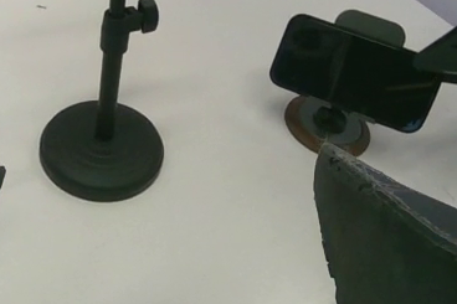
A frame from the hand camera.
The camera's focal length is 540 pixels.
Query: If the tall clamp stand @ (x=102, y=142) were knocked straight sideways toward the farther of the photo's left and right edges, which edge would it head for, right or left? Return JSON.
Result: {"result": "right"}
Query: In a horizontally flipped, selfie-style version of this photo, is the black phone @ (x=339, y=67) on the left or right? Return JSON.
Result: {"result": "left"}
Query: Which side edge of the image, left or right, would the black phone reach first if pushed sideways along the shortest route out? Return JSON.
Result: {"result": "right"}
